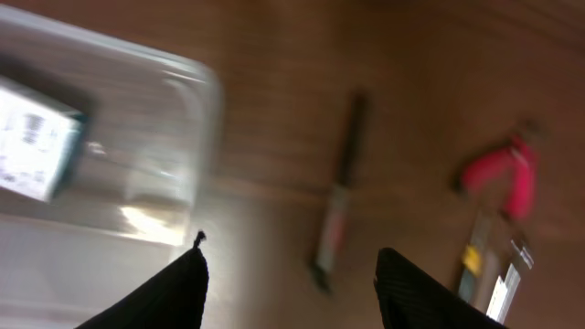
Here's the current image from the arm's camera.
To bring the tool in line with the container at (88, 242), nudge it left.
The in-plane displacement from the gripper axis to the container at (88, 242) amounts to 19.0 centimetres to the left and 11.1 centimetres down.
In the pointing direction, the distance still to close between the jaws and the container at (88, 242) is 14.7 centimetres.
